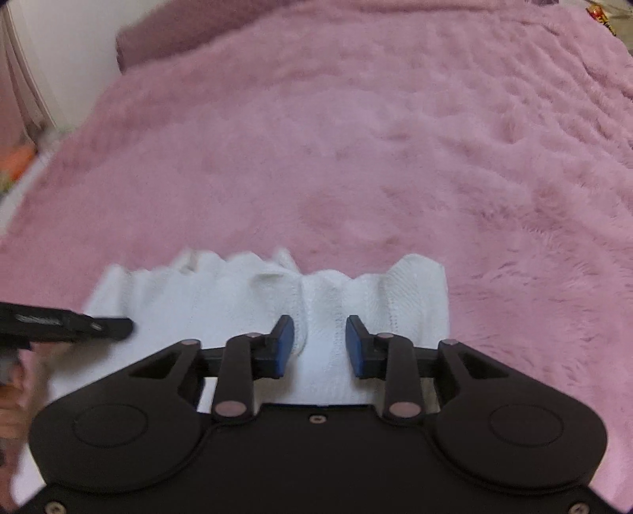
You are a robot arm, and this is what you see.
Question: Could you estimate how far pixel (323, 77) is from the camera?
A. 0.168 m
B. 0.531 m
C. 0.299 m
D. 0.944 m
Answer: B

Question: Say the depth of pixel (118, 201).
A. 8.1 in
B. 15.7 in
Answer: B

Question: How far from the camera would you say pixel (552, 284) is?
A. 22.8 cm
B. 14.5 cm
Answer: B

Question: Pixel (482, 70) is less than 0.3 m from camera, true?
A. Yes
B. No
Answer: B

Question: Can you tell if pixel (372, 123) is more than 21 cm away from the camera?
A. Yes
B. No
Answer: A

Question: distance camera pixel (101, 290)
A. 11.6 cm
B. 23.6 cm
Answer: B

